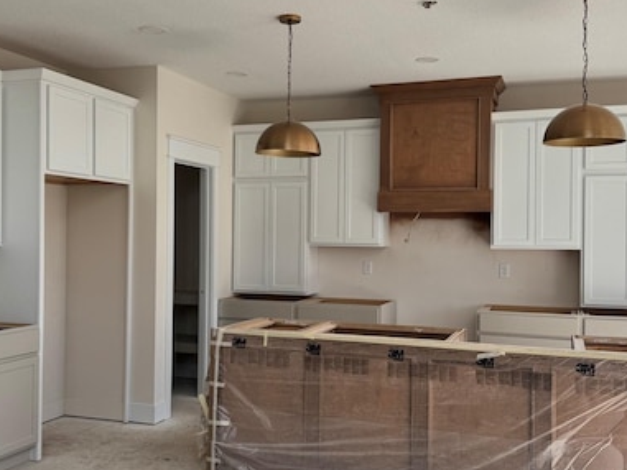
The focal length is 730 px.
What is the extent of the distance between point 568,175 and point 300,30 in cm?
254

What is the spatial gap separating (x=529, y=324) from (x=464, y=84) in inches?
76.5

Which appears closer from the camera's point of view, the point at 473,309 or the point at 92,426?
the point at 92,426

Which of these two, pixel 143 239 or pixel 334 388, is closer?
pixel 334 388

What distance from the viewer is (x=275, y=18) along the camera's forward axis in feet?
14.1

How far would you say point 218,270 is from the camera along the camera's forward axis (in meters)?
6.41

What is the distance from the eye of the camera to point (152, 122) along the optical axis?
5480mm

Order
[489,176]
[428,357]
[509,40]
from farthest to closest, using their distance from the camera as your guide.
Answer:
[489,176] → [509,40] → [428,357]

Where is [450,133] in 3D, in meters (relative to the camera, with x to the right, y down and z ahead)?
(1.11, -0.82, 5.98)

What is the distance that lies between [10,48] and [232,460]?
3.17 m

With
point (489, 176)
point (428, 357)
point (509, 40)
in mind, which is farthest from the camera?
point (489, 176)

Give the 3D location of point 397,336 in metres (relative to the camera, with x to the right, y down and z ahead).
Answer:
(0.51, 0.61, 4.45)

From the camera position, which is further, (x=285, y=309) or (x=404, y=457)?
(x=285, y=309)

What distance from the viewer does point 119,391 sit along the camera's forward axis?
552cm

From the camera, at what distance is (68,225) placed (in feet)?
18.5

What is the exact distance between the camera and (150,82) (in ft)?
18.0

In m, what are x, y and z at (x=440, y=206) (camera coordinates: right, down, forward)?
(1.03, -0.23, 5.99)

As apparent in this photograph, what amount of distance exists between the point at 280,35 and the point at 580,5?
178 cm

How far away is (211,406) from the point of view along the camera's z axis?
14.2 feet

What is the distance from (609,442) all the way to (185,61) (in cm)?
374

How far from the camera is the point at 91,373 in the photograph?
5595 millimetres

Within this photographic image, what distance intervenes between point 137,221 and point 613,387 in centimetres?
346

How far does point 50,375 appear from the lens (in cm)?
551
